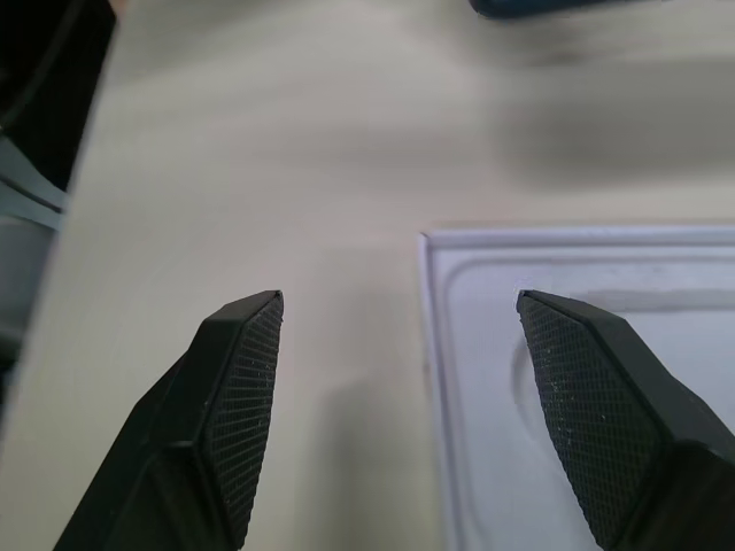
the surface at column 395, row 324 depth ... 14.5 centimeters
farther from viewpoint the surface at column 464, row 293 vs the surface at column 610, row 408 ... The surface at column 464, row 293
straight-line distance the surface at column 480, row 502 to the surface at column 480, row 374 ... 3.5 centimeters
range the surface at column 464, row 293 to the surface at column 610, row 408 ... 8.5 centimeters
